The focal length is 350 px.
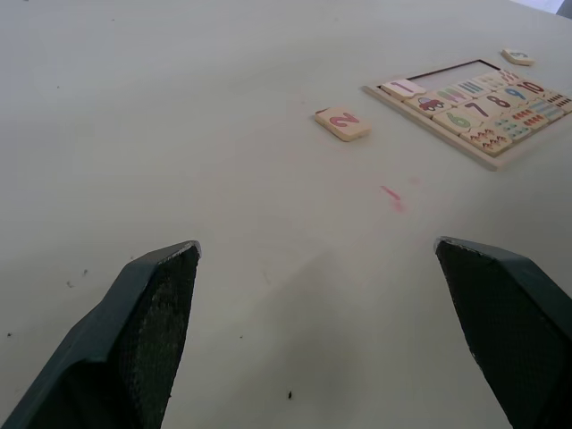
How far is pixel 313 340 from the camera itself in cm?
13.4

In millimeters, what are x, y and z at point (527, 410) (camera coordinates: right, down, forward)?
(45, 37, 66)

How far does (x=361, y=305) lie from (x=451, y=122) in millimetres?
186

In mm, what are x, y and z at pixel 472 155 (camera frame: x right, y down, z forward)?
(130, -41, 245)

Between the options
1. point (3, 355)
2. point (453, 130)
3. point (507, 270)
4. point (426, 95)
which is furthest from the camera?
point (426, 95)

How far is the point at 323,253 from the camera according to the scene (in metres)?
0.17

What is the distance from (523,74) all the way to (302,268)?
1.289ft

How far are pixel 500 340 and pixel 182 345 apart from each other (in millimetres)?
72

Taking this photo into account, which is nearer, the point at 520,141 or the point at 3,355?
the point at 3,355

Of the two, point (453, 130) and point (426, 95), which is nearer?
point (453, 130)

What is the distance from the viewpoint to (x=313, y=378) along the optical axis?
0.403ft

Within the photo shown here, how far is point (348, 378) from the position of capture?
0.12m

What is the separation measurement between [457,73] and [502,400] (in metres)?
0.36

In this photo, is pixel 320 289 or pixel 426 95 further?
pixel 426 95

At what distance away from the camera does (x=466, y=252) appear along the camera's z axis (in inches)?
3.42

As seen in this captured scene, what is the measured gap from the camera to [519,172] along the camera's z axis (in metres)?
0.24

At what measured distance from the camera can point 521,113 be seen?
0.30 meters

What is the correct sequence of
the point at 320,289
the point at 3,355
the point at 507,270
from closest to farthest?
the point at 507,270 → the point at 3,355 → the point at 320,289

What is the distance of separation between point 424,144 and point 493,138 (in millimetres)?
58

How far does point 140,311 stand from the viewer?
0.06 metres

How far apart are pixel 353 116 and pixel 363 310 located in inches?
6.17

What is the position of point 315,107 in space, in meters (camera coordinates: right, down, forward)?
(0.021, -0.079, 0.261)

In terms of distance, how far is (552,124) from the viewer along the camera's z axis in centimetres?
30.3
